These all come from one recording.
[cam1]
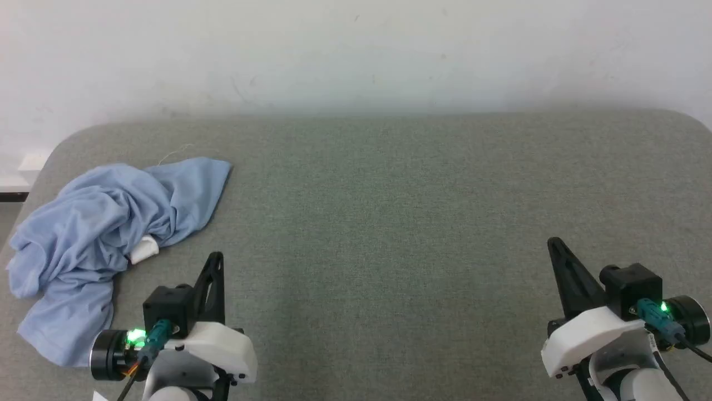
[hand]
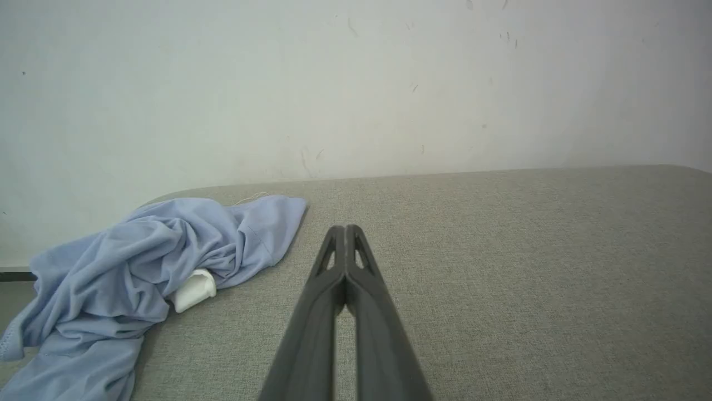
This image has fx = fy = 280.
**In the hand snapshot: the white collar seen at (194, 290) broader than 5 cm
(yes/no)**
no

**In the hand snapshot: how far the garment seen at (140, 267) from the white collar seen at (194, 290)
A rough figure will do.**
roughly 5 cm

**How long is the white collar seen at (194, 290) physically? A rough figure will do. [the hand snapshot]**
close to 4 cm

